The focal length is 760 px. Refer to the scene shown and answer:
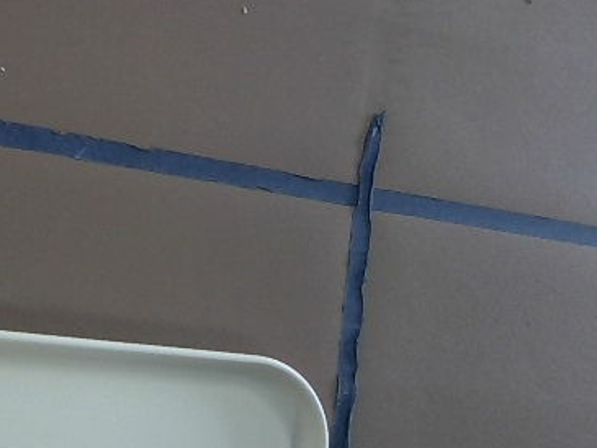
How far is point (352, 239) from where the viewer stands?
0.34m

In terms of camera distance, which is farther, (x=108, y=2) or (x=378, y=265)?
(x=378, y=265)

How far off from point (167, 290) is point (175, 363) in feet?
0.10

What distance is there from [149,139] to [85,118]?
27 millimetres

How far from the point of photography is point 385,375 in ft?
1.12

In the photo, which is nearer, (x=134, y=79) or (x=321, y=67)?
(x=134, y=79)

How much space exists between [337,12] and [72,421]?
0.20m

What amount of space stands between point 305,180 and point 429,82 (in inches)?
3.11

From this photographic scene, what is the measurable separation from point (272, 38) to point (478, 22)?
0.11 metres

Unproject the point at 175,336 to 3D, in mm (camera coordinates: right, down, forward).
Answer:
(-49, 45, 305)

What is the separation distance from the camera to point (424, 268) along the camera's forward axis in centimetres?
35.1

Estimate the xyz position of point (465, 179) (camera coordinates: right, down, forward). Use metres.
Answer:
(0.077, -0.021, 0.362)

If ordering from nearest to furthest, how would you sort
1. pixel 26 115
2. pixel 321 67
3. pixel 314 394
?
1. pixel 26 115
2. pixel 314 394
3. pixel 321 67

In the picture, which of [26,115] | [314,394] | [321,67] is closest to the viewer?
[26,115]

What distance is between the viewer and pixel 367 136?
1.123 feet

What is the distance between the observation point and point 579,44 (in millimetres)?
392

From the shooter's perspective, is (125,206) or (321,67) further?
(321,67)

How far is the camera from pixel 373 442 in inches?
13.28

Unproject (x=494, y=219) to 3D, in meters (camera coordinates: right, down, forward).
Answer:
(0.092, -0.002, 0.367)

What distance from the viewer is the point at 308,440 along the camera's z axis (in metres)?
0.32

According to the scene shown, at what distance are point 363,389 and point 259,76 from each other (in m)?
0.14

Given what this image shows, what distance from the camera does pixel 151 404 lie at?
29.7cm

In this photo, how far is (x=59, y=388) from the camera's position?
0.28 metres
